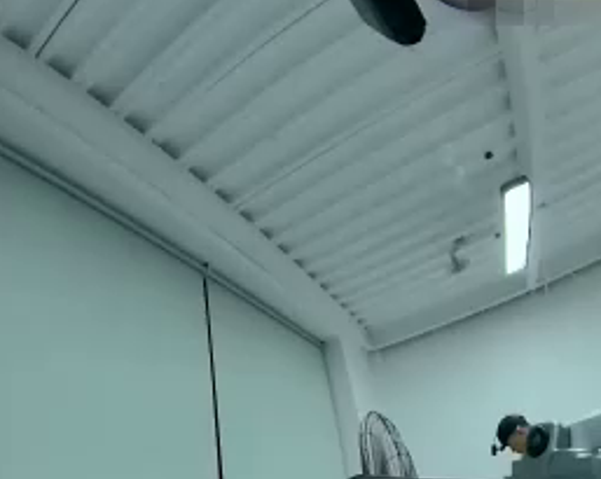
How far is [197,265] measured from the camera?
7.440 feet

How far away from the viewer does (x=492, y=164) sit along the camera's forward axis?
8.980 feet

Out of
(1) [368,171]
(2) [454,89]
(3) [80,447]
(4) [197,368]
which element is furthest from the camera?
(1) [368,171]

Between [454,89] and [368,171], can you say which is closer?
[454,89]

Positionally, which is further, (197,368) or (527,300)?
(527,300)

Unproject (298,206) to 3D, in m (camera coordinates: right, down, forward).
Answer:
(-0.015, -0.238, 2.660)

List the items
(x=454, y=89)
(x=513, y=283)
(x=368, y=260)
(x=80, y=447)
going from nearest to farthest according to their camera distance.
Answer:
(x=80, y=447) → (x=454, y=89) → (x=368, y=260) → (x=513, y=283)

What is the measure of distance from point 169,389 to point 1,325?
85.1 centimetres

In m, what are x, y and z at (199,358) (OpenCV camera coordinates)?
(-0.550, 0.662, 1.841)

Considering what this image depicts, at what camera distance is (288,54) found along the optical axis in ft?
6.120

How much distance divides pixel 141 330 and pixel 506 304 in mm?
4233

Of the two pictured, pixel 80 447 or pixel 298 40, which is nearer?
pixel 80 447

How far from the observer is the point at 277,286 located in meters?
2.765

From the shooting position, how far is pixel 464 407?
3.621 m

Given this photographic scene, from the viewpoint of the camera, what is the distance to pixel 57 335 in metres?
1.130

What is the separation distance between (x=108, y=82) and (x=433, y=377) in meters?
4.167

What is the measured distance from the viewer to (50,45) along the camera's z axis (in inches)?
55.97

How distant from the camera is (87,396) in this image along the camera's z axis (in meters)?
1.099

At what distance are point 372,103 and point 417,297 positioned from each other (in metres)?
2.490

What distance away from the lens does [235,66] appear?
6.006 ft

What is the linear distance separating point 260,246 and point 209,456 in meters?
1.573

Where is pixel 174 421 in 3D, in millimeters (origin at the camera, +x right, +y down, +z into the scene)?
(-567, 846, 1419)

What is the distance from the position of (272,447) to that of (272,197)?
1697mm
